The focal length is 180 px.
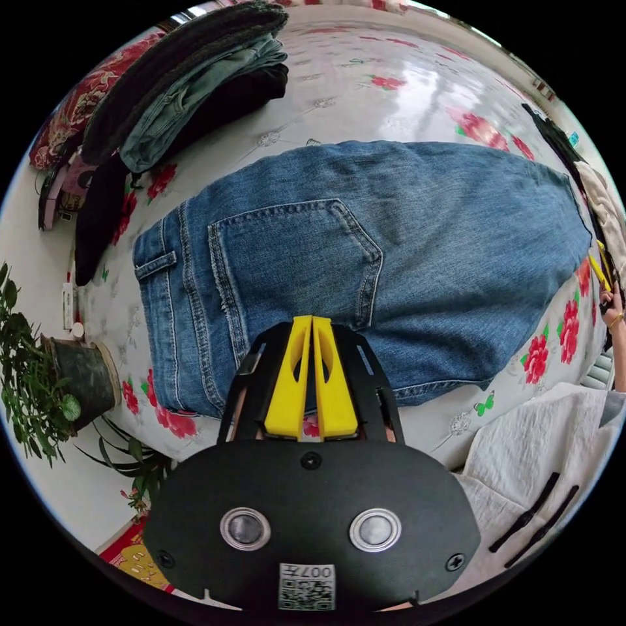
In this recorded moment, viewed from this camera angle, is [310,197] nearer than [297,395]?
No

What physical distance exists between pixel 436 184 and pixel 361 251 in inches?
5.04

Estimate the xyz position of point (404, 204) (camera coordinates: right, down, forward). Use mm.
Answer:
(89, -113, 149)

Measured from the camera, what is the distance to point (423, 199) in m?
0.148

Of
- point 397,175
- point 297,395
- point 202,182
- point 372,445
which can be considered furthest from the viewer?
point 202,182

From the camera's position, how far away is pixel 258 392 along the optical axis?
72mm

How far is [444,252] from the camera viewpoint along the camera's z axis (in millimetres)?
148

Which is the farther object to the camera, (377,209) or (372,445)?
(377,209)

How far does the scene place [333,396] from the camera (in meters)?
0.073

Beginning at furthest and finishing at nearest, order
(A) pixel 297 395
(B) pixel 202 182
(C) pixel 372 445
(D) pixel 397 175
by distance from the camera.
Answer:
(B) pixel 202 182 > (D) pixel 397 175 > (A) pixel 297 395 > (C) pixel 372 445

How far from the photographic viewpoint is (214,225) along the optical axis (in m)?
0.148

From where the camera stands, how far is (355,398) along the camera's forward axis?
72 mm

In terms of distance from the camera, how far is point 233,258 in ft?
0.502

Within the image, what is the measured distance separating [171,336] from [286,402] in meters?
0.178

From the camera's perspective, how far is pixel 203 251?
15.2 centimetres

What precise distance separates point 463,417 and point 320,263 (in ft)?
0.821

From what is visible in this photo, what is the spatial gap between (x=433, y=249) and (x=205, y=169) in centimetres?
31.1

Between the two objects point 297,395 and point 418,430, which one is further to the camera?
point 418,430

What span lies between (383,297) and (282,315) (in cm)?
9.4

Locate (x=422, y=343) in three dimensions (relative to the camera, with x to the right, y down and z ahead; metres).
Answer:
(0.098, 0.023, 0.150)

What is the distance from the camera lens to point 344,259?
0.160m

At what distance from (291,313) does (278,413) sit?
4.40 inches

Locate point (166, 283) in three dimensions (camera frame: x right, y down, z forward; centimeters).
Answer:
(-16.1, -3.8, 15.8)
